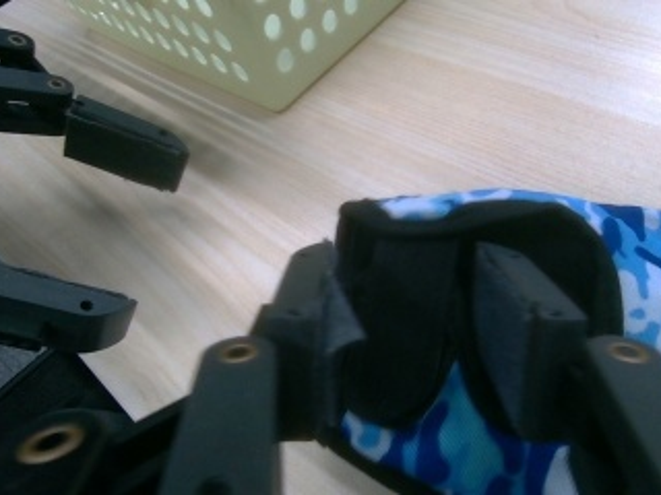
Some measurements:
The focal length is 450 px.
Determine whether the black cuff at [397, 308] is positioned at a distance of less than 150 millimetres from the camera. Answer yes or no. yes
does pixel [569, 145] sit further than 200 millimetres away from the lens
Answer yes or no. no
Please estimate how far pixel [482, 359] lies from the black cuff at [397, 308]. Measure in mm. No need to be exact. Digits only. 20
Let me know how far beyond pixel [118, 456] pixel [197, 246] sits along the viewing direction. Measure in mm. No need to be exact. Digits only. 121
Range to pixel [447, 335], in mm? No need to be exact. Digits only. 88
